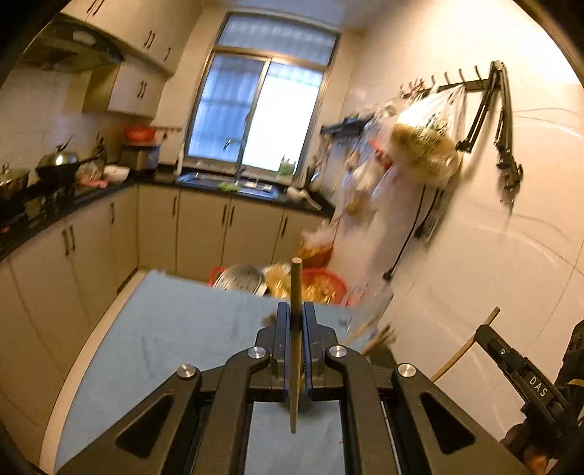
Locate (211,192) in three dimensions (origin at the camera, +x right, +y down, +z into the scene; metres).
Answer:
(-0.528, -0.385, 1.382)

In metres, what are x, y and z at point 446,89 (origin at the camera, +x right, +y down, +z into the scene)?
(0.545, -0.570, 0.488)

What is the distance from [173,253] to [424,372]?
66.54 inches

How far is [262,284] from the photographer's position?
2.908 feet

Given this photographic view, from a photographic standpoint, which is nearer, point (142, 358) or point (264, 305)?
point (142, 358)

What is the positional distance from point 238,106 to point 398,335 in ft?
6.950

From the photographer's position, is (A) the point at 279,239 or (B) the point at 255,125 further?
(B) the point at 255,125

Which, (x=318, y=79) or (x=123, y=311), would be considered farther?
(x=318, y=79)

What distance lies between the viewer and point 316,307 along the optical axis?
65.8cm

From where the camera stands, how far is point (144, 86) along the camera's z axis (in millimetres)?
1108

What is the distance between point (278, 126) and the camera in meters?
1.830

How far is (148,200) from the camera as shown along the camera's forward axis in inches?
52.40

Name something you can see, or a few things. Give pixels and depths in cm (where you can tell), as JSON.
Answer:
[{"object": "counter", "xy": [175, 329], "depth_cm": 43.0}, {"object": "red basket", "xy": [329, 283], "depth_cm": 106.0}, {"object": "chopstick", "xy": [296, 292]}, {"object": "window", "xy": [256, 110]}, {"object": "wok", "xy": [58, 166]}, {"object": "black hook rack", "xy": [460, 84]}]

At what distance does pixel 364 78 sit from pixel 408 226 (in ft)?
4.507

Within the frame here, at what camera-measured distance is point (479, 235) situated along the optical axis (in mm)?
428

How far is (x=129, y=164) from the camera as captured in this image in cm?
116.1

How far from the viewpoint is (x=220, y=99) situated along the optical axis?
166.7 centimetres

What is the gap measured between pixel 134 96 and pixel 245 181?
4.003ft
